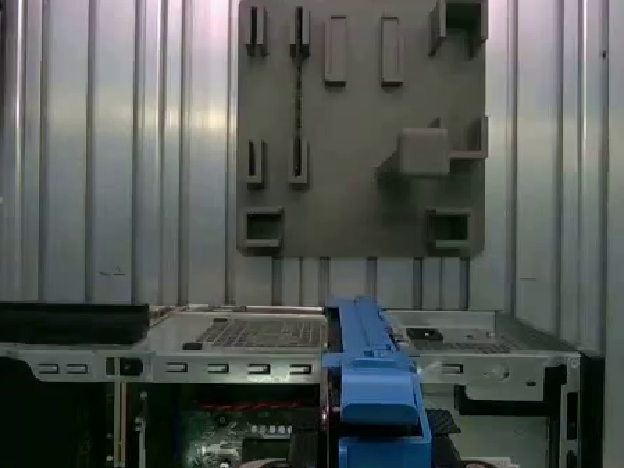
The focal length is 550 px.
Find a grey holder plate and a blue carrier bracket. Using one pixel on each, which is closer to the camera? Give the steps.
Grey holder plate: pixel (362, 120), depth ≈ 46.2 cm
Blue carrier bracket: pixel (387, 463), depth ≈ 13.0 cm
Comparison: 13.0 < 46.2
Answer: blue carrier bracket
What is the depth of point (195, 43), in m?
0.470
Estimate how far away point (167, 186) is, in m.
0.469
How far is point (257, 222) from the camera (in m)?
0.439
